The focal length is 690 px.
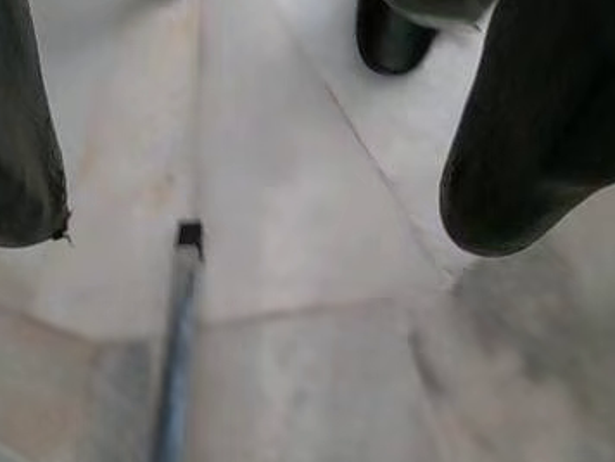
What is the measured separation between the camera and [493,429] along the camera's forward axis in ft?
2.070

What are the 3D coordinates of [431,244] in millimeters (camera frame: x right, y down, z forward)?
(108, 13, 626)

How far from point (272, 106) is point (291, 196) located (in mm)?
80

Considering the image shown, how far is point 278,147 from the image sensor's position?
62.0cm

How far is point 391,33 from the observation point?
587 mm

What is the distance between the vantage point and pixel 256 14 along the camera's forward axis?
2.030 ft

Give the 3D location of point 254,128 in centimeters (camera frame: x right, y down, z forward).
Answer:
(-4.7, -8.9, 61.9)

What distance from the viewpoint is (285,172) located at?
62.1 cm

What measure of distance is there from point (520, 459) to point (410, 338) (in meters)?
0.150

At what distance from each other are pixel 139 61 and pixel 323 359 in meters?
0.312

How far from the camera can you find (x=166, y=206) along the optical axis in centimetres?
61.6

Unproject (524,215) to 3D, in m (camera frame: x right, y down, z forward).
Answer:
(0.028, -0.002, 0.093)

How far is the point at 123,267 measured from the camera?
615 millimetres

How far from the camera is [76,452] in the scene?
2.033 ft

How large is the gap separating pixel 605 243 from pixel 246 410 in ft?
1.151

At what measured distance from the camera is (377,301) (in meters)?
0.625

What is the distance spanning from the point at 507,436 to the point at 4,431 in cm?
46.5

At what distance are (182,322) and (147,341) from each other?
123 millimetres
